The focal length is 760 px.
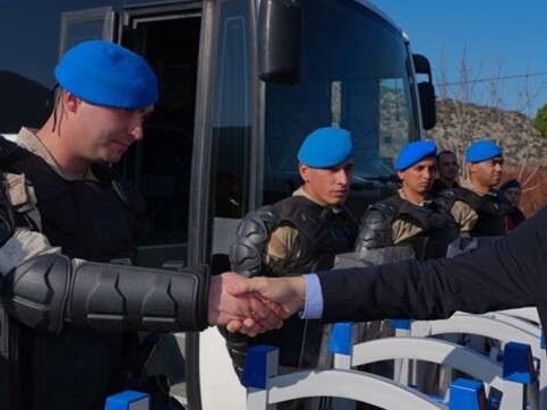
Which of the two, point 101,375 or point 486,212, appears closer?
point 101,375

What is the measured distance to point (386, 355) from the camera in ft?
8.47

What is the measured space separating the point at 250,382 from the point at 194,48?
11.0 ft

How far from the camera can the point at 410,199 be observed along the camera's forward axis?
5006 mm

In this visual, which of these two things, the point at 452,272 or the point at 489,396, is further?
the point at 489,396

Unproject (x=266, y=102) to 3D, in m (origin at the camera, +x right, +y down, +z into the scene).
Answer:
(-0.02, -0.63, 4.77)

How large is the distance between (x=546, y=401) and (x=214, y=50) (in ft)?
10.1

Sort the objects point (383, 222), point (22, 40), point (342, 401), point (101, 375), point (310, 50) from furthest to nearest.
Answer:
1. point (22, 40)
2. point (310, 50)
3. point (383, 222)
4. point (342, 401)
5. point (101, 375)

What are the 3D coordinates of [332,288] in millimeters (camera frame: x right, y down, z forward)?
(175, 240, 2182)

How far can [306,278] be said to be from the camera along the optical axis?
2.23 meters

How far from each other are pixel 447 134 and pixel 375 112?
12660mm

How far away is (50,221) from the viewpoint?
2282mm

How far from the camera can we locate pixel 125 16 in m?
5.46

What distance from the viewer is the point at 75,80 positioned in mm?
2257

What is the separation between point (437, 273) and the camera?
2059mm

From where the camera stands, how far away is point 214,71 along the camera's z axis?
4894 millimetres

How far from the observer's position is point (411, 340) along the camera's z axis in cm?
256

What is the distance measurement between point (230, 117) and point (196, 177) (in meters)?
0.43

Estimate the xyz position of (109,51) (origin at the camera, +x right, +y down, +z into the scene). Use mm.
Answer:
(-460, -443, 2312)

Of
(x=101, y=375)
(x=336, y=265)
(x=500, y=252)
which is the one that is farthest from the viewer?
(x=336, y=265)

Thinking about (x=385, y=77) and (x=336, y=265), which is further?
(x=385, y=77)

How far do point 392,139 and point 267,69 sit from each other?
5.94 ft

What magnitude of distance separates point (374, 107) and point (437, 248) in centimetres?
142
